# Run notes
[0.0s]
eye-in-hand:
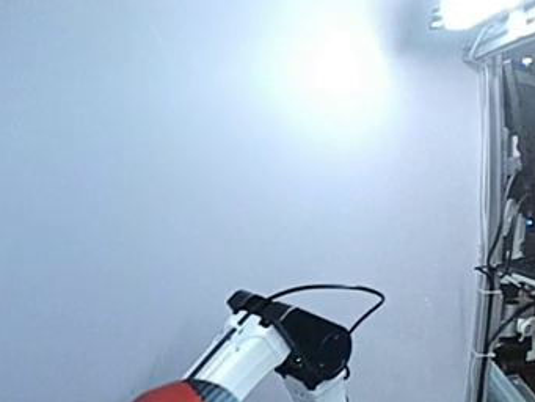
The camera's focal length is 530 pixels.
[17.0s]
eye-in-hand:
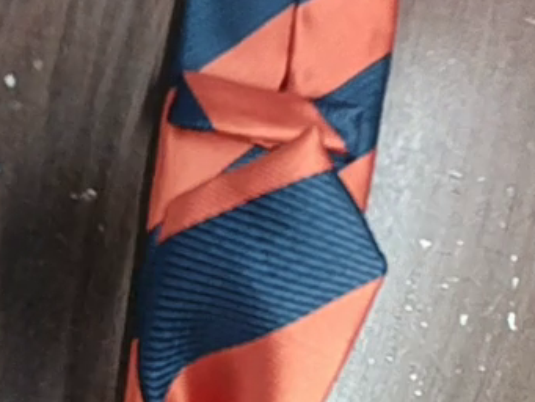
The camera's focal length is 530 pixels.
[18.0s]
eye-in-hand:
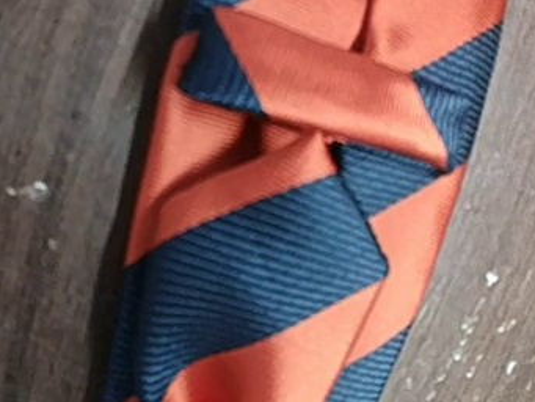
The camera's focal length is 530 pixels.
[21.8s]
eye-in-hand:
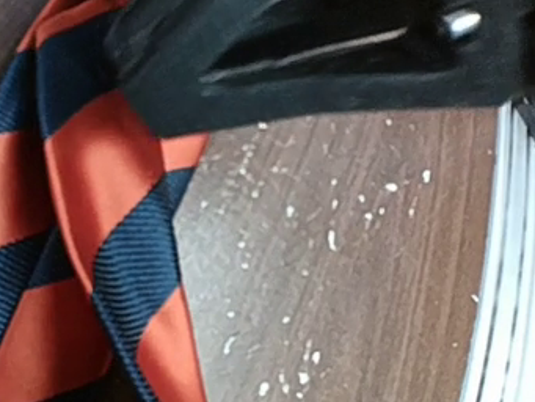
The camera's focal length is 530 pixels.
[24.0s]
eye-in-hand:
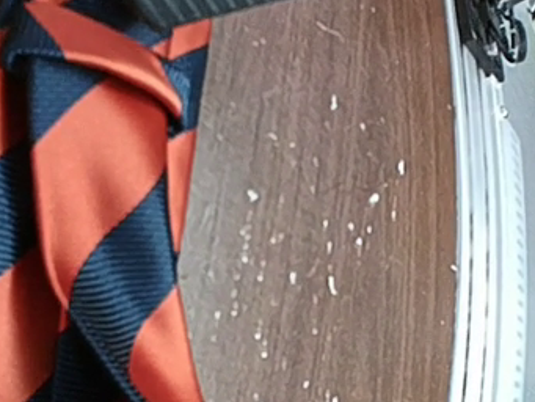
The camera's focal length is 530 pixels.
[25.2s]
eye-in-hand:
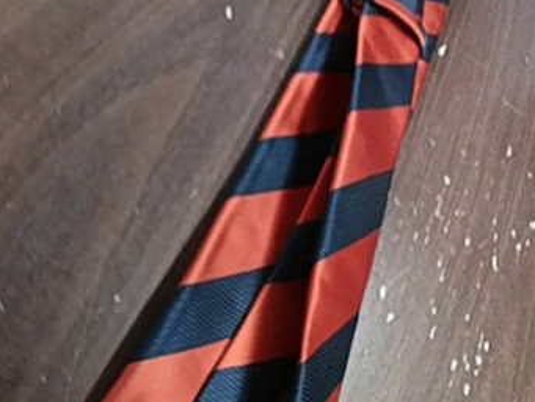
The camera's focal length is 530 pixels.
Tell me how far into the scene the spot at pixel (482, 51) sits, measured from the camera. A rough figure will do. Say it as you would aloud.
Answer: two hundred eighty-five millimetres
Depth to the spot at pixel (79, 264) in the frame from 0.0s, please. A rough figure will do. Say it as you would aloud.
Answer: eight hundred ninety millimetres
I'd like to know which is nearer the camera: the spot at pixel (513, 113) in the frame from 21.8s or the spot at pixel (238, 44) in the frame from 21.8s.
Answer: the spot at pixel (238, 44) in the frame from 21.8s
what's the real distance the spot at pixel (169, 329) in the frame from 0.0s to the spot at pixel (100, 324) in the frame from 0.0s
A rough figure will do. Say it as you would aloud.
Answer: one hundred thirty-three millimetres
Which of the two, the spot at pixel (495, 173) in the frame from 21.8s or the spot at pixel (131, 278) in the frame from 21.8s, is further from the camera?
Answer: the spot at pixel (495, 173) in the frame from 21.8s
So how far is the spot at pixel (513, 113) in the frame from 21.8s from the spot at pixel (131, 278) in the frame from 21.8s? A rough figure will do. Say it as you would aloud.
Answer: three hundred twenty-nine millimetres
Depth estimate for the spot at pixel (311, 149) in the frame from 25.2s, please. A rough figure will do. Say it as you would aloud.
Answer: one hundred ninety-four millimetres
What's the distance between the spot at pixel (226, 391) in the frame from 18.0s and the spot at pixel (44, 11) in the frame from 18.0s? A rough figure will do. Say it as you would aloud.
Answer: sixty-three millimetres
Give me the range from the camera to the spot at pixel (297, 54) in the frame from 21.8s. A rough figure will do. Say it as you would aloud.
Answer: ninety-eight millimetres
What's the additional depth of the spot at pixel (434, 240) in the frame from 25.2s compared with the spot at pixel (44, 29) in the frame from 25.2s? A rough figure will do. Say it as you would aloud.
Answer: fifty-nine millimetres
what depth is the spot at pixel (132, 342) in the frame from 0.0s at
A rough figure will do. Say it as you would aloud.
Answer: nine hundred six millimetres
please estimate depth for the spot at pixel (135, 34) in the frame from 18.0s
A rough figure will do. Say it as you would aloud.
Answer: seventy-four millimetres
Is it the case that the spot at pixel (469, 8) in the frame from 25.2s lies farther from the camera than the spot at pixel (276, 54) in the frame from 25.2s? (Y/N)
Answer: Y
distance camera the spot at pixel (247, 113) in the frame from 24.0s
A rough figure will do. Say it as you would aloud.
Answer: one hundred fifty-nine millimetres
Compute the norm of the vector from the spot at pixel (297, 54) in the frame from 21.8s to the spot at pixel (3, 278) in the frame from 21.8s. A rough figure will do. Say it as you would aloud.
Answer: seventy-five millimetres
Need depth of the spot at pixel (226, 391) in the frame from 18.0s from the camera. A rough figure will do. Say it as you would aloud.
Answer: seventy-six millimetres
